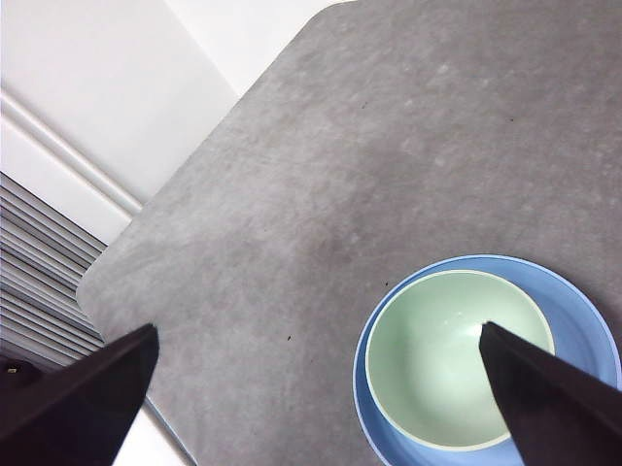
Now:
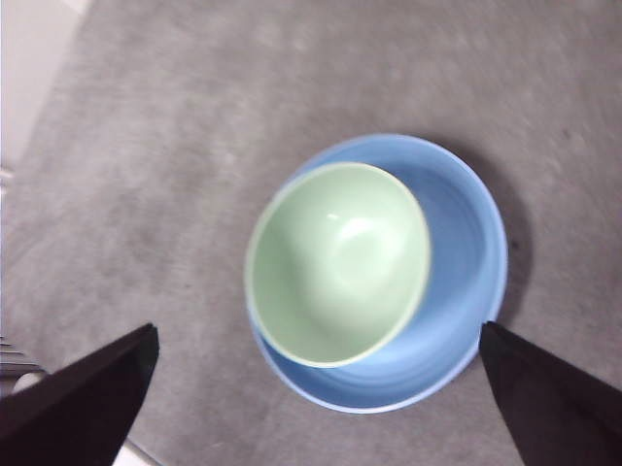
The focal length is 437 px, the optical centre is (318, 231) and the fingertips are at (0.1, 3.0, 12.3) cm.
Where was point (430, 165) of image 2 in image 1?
[553, 295]
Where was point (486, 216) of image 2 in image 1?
[604, 356]
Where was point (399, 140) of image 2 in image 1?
[525, 265]
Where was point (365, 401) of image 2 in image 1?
out of view
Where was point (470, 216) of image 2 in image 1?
[587, 352]
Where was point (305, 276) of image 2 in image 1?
[413, 359]
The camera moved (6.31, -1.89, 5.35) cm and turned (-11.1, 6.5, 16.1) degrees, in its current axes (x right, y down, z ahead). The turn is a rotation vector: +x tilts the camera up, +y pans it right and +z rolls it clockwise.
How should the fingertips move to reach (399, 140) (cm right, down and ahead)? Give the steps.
Same point in image 1: (525, 265)
Lens distortion: small
Corrected for the turn = (525, 265) rotated by (11.1, -6.5, -16.1) degrees = (460, 131)
Shift in x = 460 - 399 = 61 px
Pixels from centre = 460 - 318 = 142 px
Depth = (focal length × move right - pixels from centre × move ahead) / shift = (437 × 6.31 - 142 × 5.35) / 61 = (2757.47 - 759.7) / 61 = 1997.77 / 61 = 32.8 cm
Right of the camera = (x - centre x) × depth / focal length = (399 - 318) × 32.8 / 437 = 6.1 cm
Down from the camera = (y - centre y) × depth / focal length = (140 - 231) × 32.8 / 437 = -6.8 cm
Offset = (right, down, depth) - fingertips = (6.1, -6.8, 32.8) - (0.1, 3.0, 12.3) = (6.0, -9.8, 20.5) cm
Between the fingers? no
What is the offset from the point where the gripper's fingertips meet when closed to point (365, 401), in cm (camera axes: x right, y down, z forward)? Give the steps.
Same point in image 1: out of view, so can't triangulate
Depth by eye ≈ 29.4 cm
Right of the camera = (x - centre x) × depth / focal length = (365 - 318) × 29.4 / 437 = 3.2 cm
Down from the camera = (y - centre y) × depth / focal length = (401 - 231) × 29.4 / 437 = 11.4 cm
Offset = (right, down, depth) - fingertips = (3.2, 11.4, 29.4) - (0.1, 3.0, 12.3) = (3.1, 8.4, 17.1) cm
Between the fingers? no
